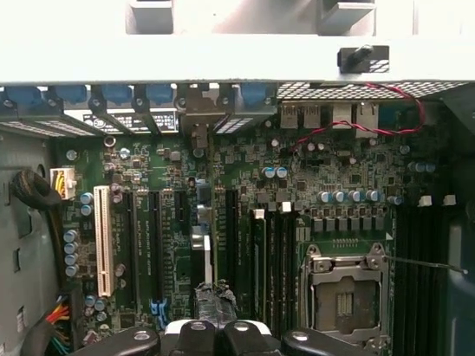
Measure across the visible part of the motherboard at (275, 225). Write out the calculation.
True size ≈ 27.5 cm
Edges: (63, 213), (396, 232)
Apparent size = √((396 − 63)² + (232 − 213)²) = 334 px
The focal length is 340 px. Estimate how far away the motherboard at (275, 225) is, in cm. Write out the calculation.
Distance = focal length × true size / apparent size = 340 × 27.5 / 334 = 28.0 cm
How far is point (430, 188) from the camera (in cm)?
28.1
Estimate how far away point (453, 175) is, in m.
0.278
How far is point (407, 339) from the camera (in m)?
0.291
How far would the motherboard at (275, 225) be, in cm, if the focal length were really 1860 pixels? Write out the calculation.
Distance = focal length × true size / apparent size = 1860 × 27.5 / 334 = 153.1 cm
